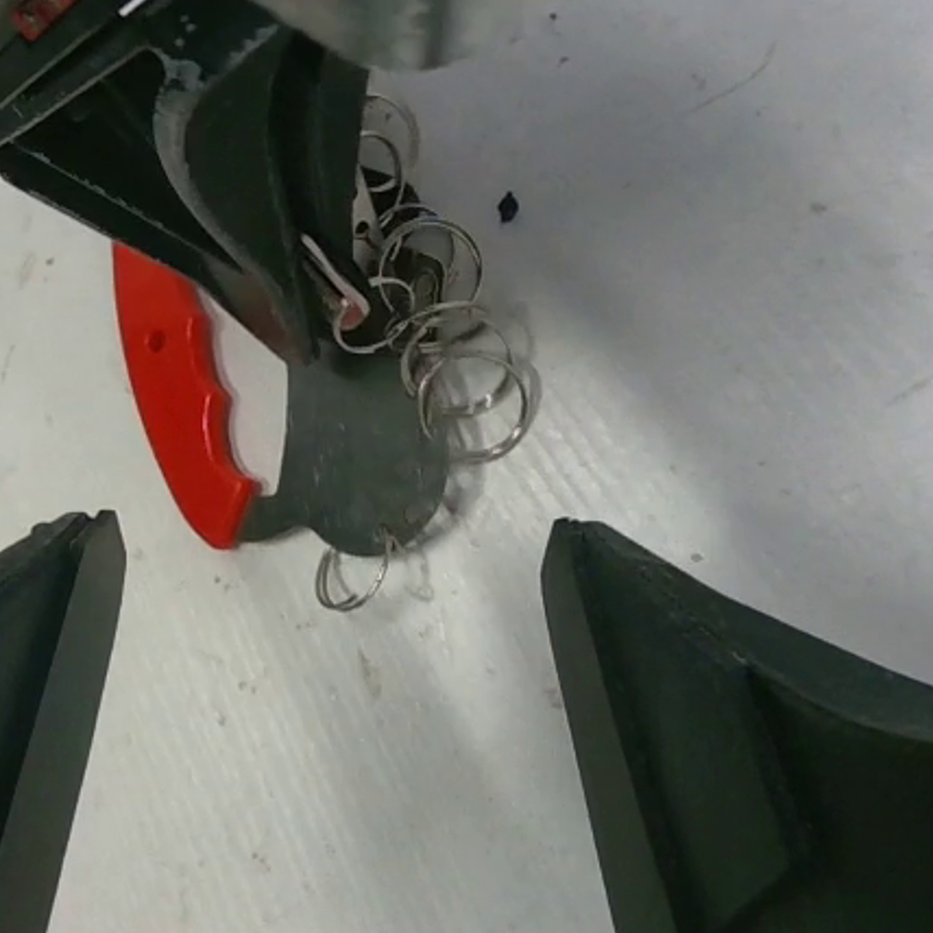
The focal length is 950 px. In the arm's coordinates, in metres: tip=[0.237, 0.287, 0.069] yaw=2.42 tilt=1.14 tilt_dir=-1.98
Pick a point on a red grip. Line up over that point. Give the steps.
Red grip: pixel (166, 330)
Spot straight below the gripper: (495, 551)
Error right in the picture ~ -0.092 m
Error up in the picture ~ 0.060 m
Picture right, in the arm's axes = (cos(yaw), sin(yaw)) = (cos(2.42), sin(2.42)) = (-0.751, 0.661)
Picture up, in the arm's axes = (-sin(yaw), cos(yaw)) = (-0.661, -0.751)
Move = error right * picture right + error up * picture up = -0.092 * (-0.751, 0.661) + 0.060 * (-0.661, -0.751) = (0.029, -0.106) m
Target = tip + move = (0.237, 0.287) + (0.029, -0.106) = (0.266, 0.181) m
Length of the move = sqrt(0.029**2 + (-0.106)**2) = 0.110 m
Lined up to begin with (within 0.02 m)? 0.110 >= 0.02, so no
